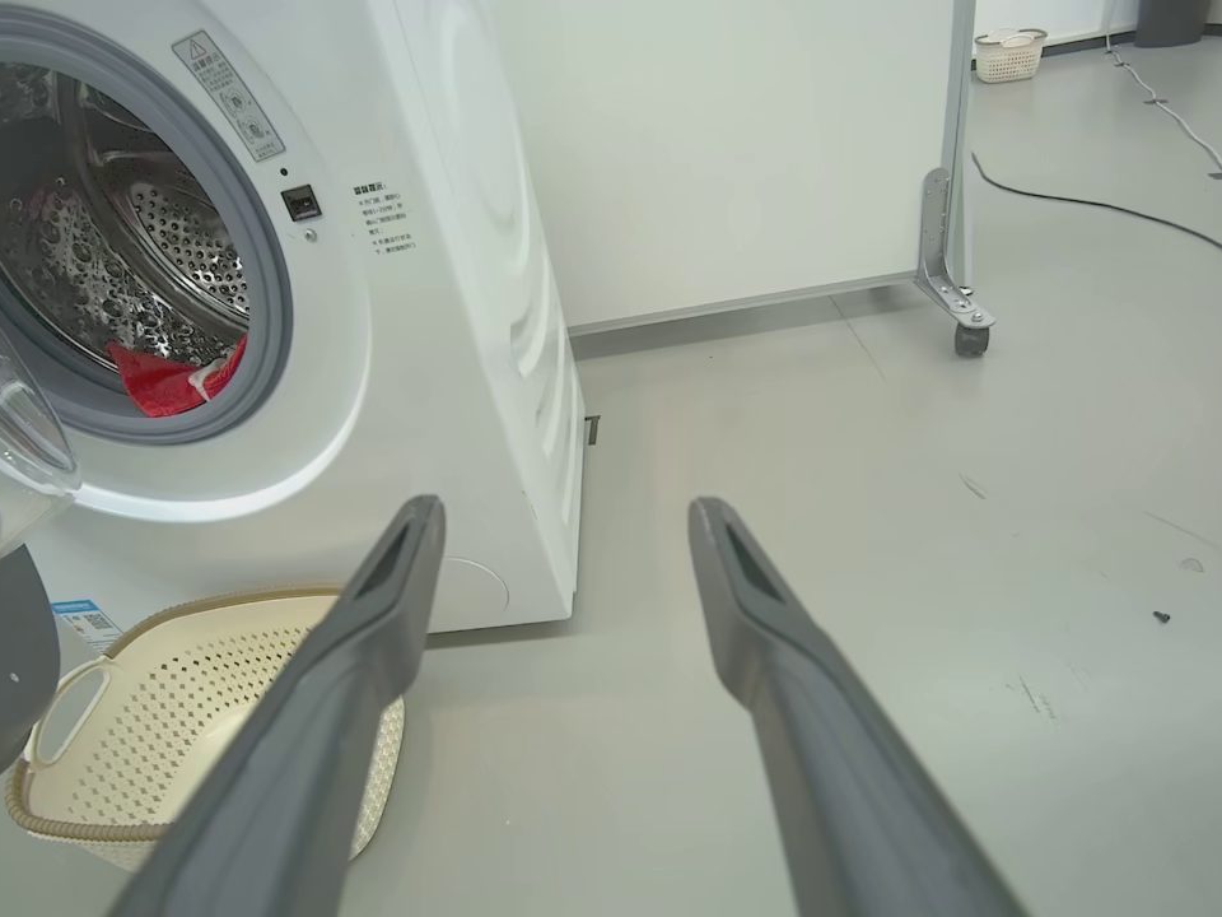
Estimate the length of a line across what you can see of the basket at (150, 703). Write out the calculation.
Real size: about 25.4 cm
Opposite edges: (51, 839), (230, 596)
Apparent size = sqrt((230 - 51)^2 + (839 - 596)^2) = 302 px
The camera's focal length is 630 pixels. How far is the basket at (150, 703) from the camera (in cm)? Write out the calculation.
Distance from the camera = focal length * real size / apparent size = 630 * 25.4 / 302 = 53.0 cm
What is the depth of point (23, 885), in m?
0.595
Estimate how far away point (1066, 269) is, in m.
1.085
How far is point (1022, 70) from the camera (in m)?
2.217
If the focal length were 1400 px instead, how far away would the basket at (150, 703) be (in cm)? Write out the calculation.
Distance from the camera = focal length * real size / apparent size = 1400 * 25.4 / 302 = 117.7 cm
